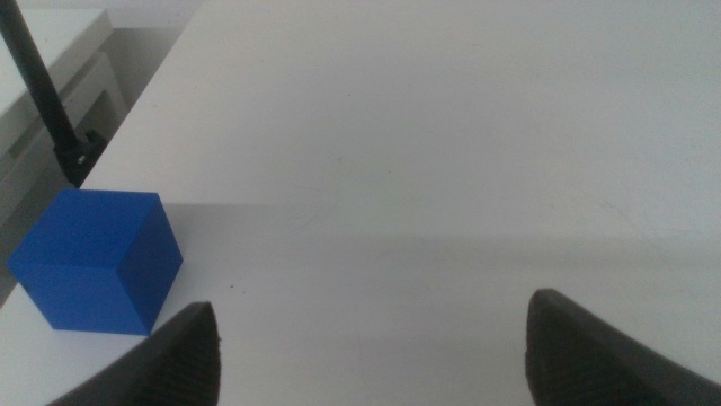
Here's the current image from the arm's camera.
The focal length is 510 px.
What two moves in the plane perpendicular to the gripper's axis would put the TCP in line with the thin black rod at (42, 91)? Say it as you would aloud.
twenty-five centimetres left, zero centimetres up
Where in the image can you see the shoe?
not found
